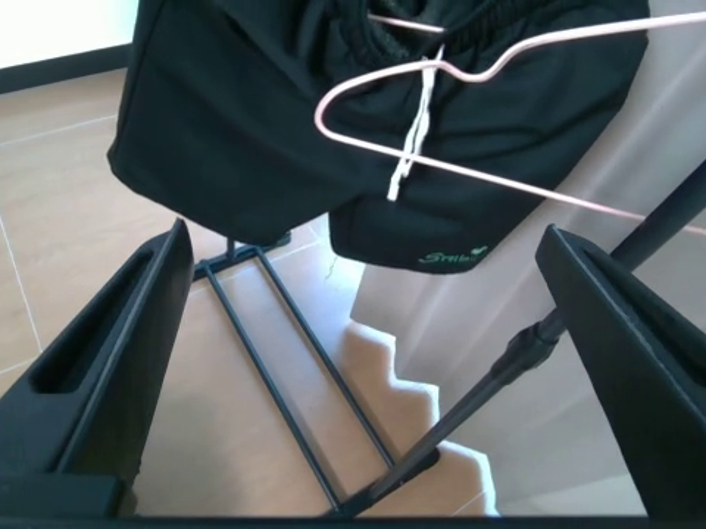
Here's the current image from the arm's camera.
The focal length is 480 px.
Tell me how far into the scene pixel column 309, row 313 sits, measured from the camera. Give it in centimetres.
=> 139.4 centimetres
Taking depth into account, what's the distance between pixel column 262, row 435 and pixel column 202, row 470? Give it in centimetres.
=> 16.2 centimetres
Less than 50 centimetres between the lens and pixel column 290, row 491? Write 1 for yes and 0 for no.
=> 0
